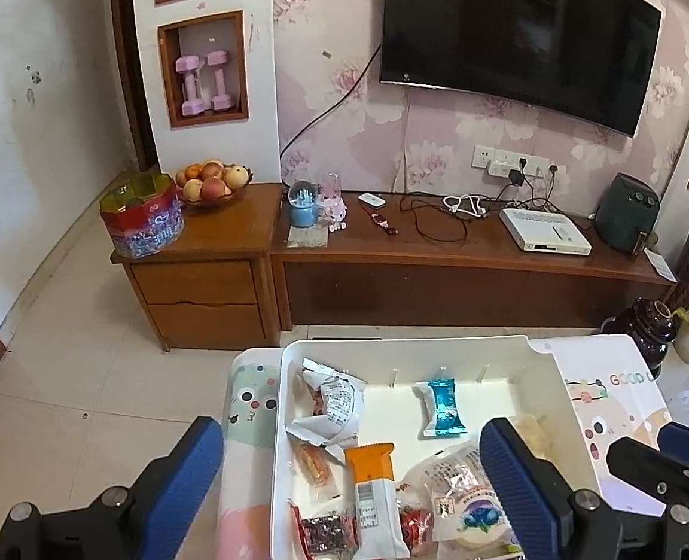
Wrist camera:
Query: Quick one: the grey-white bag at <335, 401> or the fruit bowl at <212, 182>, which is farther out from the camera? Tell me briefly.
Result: Looks like the fruit bowl.
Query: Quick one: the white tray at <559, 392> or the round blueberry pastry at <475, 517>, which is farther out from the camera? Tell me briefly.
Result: Looks like the white tray.
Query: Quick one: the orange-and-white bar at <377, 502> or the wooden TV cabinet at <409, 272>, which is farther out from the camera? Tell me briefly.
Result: Looks like the wooden TV cabinet.
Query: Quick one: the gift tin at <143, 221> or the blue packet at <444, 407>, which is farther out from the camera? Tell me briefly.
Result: Looks like the gift tin.
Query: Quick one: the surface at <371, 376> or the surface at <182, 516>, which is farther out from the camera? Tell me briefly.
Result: Looks like the surface at <371, 376>.
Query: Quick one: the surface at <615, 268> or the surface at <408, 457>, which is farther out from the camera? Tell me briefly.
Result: Looks like the surface at <615, 268>.
